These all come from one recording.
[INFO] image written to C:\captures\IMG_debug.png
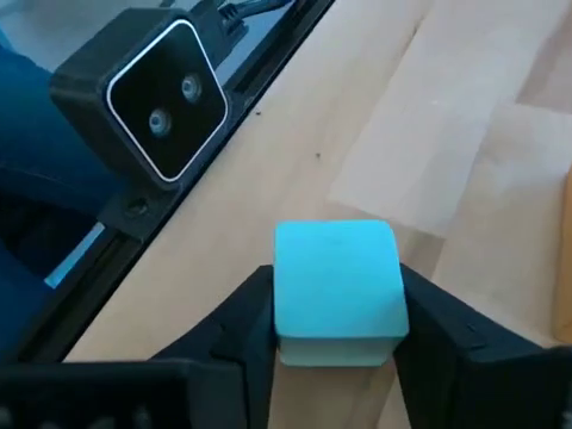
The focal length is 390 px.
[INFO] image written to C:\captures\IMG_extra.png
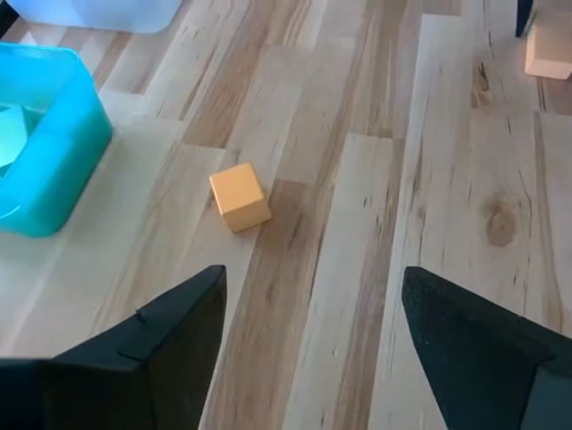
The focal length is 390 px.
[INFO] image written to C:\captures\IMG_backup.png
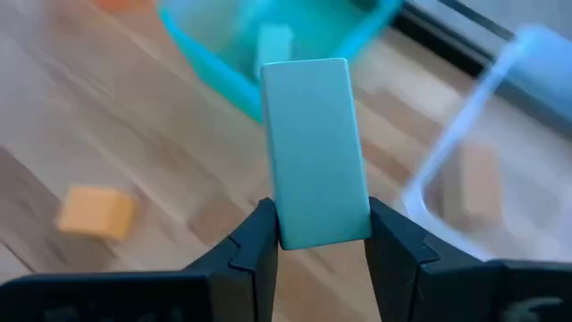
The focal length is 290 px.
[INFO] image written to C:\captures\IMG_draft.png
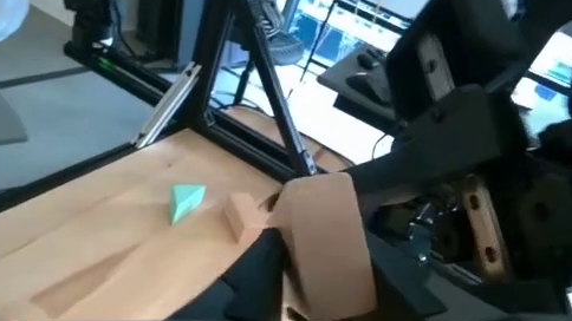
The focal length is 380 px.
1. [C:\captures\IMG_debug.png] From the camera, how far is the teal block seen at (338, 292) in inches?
3.5
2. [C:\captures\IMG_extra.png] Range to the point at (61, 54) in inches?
10.8
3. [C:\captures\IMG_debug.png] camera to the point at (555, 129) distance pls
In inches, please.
5.5
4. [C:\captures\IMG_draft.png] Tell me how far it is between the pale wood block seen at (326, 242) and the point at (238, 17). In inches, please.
19.6
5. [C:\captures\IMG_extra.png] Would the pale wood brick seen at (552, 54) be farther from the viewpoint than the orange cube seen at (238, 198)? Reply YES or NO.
YES.
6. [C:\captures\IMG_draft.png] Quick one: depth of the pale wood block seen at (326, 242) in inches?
3.4
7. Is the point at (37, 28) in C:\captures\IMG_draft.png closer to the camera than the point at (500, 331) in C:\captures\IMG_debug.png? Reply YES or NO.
NO.
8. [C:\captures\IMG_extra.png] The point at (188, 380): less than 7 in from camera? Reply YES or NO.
YES.
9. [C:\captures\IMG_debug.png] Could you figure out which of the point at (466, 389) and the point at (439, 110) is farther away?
point at (439, 110)
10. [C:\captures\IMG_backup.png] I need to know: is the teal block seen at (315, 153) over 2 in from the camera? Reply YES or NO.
YES.
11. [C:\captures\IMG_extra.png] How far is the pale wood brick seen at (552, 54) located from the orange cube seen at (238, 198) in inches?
10.3
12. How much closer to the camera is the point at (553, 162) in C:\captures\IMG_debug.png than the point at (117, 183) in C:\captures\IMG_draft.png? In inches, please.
13.2
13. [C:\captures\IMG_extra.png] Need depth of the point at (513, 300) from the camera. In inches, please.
8.9
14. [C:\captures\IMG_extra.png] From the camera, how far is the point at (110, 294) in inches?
10.1
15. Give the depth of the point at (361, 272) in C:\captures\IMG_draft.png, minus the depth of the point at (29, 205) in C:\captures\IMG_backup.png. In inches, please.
-5.1
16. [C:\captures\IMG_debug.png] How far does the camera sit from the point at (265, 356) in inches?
3.4
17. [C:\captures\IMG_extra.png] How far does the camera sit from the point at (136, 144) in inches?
12.3
